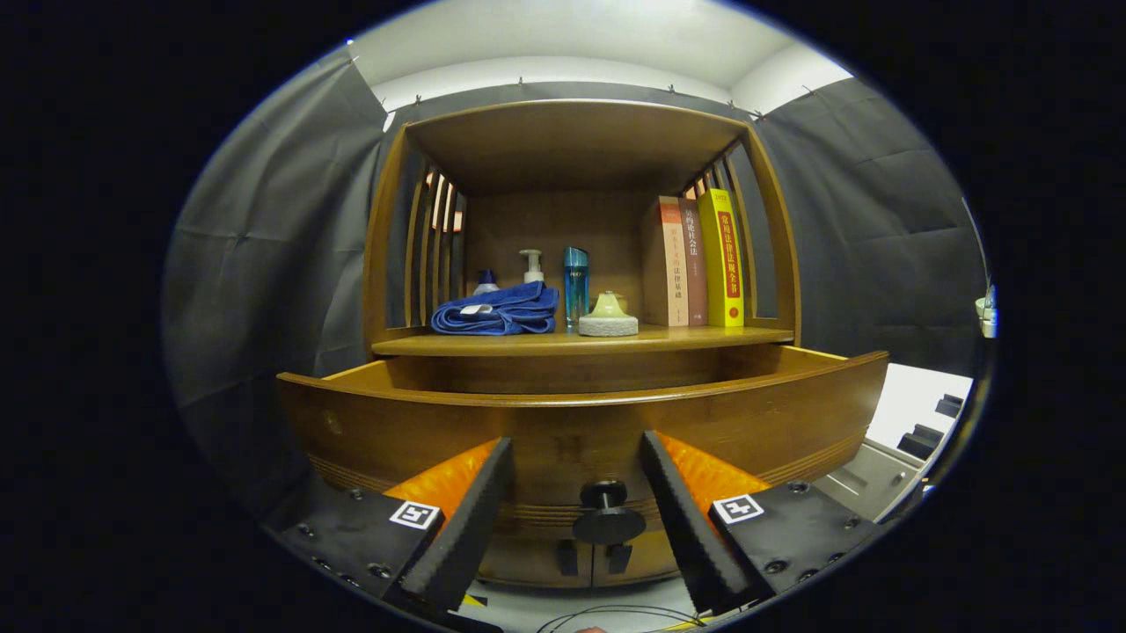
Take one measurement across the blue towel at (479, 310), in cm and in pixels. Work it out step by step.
Physical span ≈ 20.4 cm
Opposite edges: (434, 313), (557, 306)
Span in pixels = sqrt((557 - 434)^2 + (313 - 306)^2) = 123 px
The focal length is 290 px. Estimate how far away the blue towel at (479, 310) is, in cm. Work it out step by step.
Distance from the camera = focal length * physical span / span in pixels = 290 * 20.4 / 123 = 48.1 cm
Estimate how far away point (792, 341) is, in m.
0.321
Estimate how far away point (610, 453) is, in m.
0.151
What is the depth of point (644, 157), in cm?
50.3
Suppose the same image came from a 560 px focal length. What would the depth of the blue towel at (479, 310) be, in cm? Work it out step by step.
Distance from the camera = focal length * physical span / span in pixels = 560 * 20.4 / 123 = 92.9 cm
